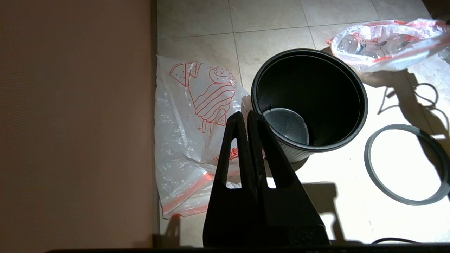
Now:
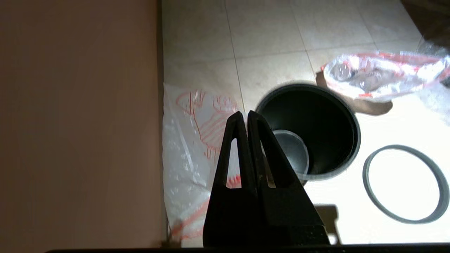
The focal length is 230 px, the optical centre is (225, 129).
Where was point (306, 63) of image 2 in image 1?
[308, 39]
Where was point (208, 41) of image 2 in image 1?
[205, 14]
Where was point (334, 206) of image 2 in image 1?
[333, 184]
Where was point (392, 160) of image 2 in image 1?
[395, 140]
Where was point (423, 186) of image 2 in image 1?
[426, 167]
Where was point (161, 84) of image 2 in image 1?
[154, 57]
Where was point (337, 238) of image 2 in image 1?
[335, 216]
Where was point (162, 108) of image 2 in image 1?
[155, 81]
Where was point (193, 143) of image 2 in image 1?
[187, 117]
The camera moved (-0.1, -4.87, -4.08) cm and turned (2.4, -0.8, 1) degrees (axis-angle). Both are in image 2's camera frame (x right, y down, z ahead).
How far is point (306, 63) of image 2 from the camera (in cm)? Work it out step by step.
Match in image 1: (308, 39)
Lens distortion: small
Without the rotation = (308, 39) rotated by (-2.4, 0.8, -1) degrees = (309, 48)
Disparity in y = 48 - 63 = -15 px
Pixels from centre = 48 - 129 = -81 px
Depth = (focal length * move down - pixels from centre * move ahead) / disparity = (230 * (-4.87) - (-81) * (-4.08)) / (-15) = (-1120.1 - 330.48) / (-15) = -1450.58 / (-15) = 96.7 cm
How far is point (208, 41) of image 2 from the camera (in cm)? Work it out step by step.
Match in image 1: (205, 14)
Lens distortion: small
Without the rotation = (205, 14) rotated by (-2.4, 0.8, -1) degrees = (207, 26)
Disparity in y = 26 - 41 = -15 px
Pixels from centre = 26 - 129 = -103 px
Depth = (focal length * move down - pixels from centre * move ahead) / disparity = (230 * (-4.87) - (-103) * (-4.08)) / (-15) = (-1120.1 - 420.24) / (-15) = -1540.34 / (-15) = 102.7 cm
